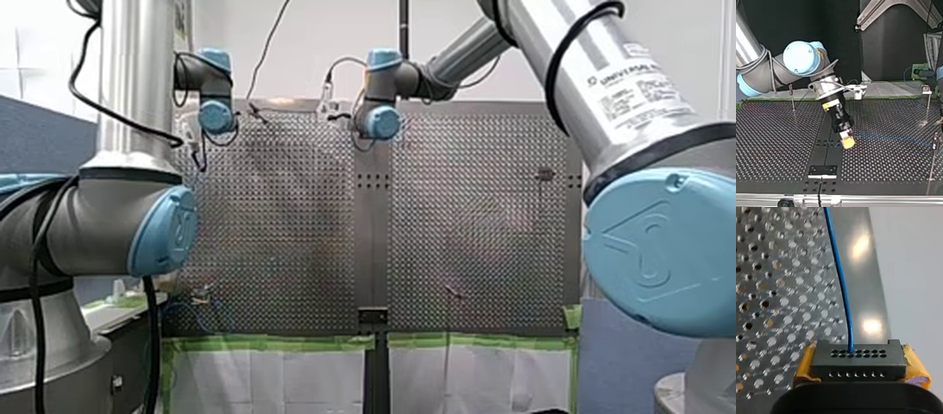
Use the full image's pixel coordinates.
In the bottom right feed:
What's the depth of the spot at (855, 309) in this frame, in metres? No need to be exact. It's 0.29 metres away.
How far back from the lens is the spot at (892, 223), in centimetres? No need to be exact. 32 centimetres from the camera.
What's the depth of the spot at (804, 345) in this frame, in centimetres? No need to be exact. Estimated at 28 centimetres.
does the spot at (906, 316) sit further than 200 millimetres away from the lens Yep.
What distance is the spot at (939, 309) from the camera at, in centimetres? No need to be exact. Somewhere near 33 centimetres.
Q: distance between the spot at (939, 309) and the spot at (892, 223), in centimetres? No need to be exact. Around 12 centimetres.
